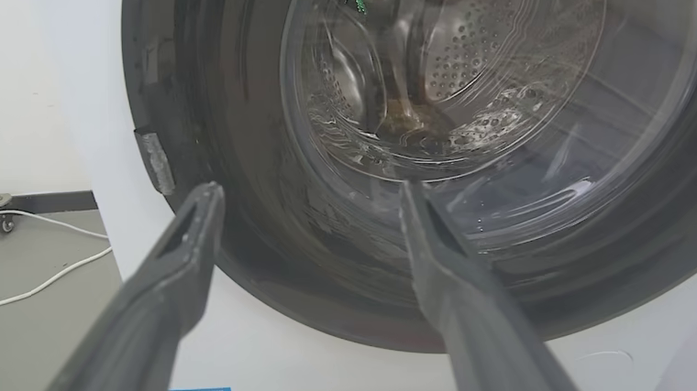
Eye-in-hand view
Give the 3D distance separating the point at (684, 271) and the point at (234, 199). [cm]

39.4 centimeters

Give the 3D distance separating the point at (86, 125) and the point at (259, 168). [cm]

13.1 centimeters

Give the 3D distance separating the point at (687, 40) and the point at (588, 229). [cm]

16.6 centimeters

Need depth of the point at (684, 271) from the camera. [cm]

40.9 centimeters

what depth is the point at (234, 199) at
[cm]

33.5 centimeters

